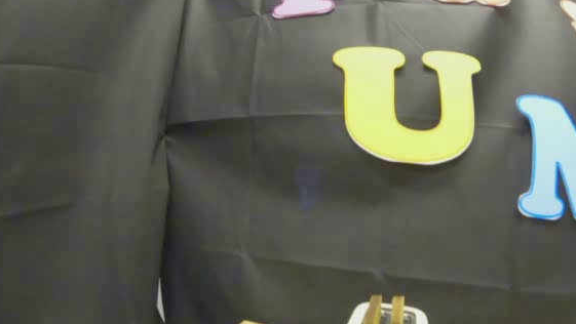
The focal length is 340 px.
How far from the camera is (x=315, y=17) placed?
0.880 metres

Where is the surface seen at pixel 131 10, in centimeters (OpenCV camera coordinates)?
(-47.3, -61.6, 90.6)

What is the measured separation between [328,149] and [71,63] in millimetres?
726

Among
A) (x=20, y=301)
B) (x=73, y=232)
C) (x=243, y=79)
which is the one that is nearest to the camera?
(x=20, y=301)

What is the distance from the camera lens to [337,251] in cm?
73.5

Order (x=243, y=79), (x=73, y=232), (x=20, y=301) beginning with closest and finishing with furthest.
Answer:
(x=20, y=301), (x=73, y=232), (x=243, y=79)

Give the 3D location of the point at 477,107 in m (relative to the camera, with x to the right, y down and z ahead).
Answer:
(0.434, -0.174, 0.665)

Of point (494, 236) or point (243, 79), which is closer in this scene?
point (494, 236)

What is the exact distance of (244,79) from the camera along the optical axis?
0.928 metres

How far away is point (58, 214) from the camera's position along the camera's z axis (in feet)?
2.173

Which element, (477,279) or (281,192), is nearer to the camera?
(477,279)

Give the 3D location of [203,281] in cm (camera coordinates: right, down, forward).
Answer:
(-24.6, 39.1, 87.2)

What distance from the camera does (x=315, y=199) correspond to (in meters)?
0.774

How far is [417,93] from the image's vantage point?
0.728 meters

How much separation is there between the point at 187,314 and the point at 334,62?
94.6 cm

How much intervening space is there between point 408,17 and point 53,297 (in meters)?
1.233

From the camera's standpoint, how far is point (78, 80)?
0.746m

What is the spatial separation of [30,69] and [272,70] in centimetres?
64.0

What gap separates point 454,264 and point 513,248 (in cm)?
15.0

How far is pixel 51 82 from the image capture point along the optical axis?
672mm

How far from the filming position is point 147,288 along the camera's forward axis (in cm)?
87.5

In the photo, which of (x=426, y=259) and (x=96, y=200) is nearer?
(x=426, y=259)

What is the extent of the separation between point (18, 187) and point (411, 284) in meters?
0.950
